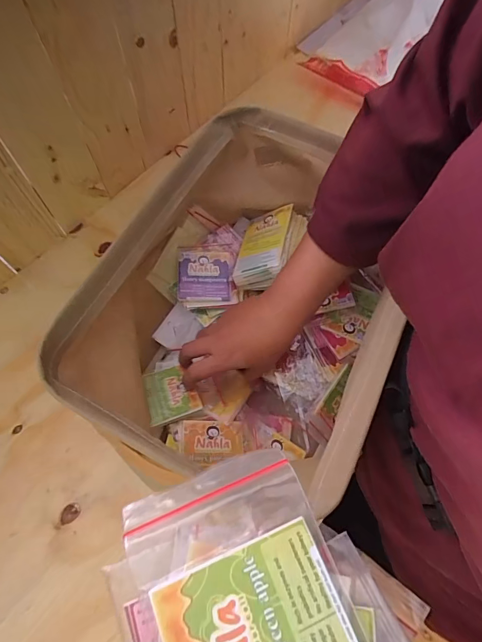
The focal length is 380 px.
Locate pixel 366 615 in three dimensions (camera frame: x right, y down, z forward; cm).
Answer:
(4.6, 10.8, 14.0)

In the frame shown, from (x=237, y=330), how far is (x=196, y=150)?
0.193m

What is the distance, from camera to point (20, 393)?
1.463 feet

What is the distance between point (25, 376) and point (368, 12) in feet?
2.856

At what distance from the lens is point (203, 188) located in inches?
17.88

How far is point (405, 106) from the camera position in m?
0.274

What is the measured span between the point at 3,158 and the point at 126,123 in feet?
0.549

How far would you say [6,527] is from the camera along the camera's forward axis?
1.286 ft

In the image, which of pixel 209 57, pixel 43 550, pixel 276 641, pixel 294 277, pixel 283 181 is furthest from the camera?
pixel 209 57

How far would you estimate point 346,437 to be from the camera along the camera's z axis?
274 mm

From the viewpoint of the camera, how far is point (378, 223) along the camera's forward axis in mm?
309

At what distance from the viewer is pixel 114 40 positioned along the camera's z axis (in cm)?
43.3

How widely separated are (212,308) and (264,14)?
48.6cm

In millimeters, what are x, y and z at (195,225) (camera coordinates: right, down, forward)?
(-58, -120, 476)

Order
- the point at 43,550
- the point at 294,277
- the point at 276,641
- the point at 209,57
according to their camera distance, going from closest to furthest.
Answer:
the point at 276,641 → the point at 294,277 → the point at 43,550 → the point at 209,57

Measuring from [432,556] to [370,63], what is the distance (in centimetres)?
67.4

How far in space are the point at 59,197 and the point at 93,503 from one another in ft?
1.227

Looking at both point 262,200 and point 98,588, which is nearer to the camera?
point 98,588

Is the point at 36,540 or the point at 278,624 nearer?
the point at 278,624

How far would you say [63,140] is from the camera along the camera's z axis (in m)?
0.450

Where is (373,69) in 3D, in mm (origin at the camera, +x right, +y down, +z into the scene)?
(212, -401, 604)

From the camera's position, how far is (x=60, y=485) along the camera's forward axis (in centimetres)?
40.7

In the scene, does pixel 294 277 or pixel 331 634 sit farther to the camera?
pixel 294 277
